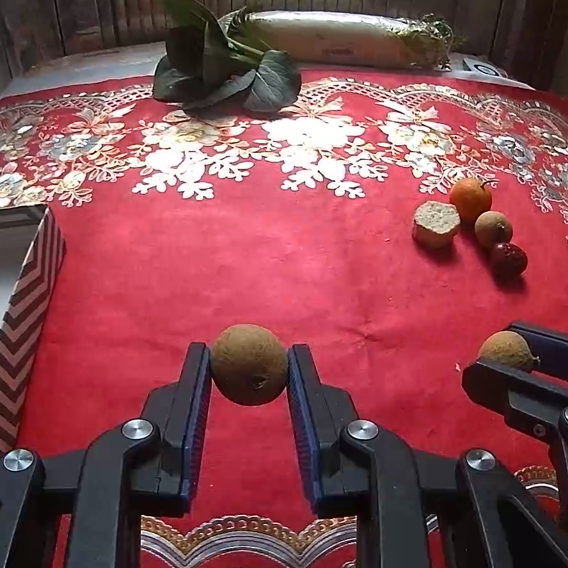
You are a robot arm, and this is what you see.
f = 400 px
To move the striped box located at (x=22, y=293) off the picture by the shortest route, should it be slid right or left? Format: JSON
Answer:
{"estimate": "left"}
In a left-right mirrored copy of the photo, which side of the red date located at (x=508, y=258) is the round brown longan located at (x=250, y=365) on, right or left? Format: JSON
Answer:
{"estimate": "right"}
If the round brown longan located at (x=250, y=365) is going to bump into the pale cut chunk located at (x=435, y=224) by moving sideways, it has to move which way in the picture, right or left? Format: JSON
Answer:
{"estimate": "right"}
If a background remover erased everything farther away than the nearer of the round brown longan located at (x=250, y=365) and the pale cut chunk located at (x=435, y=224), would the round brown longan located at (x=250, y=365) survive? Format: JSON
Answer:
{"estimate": "yes"}
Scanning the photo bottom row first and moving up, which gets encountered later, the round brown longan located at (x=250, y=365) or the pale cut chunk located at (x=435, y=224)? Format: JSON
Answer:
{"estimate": "the pale cut chunk"}
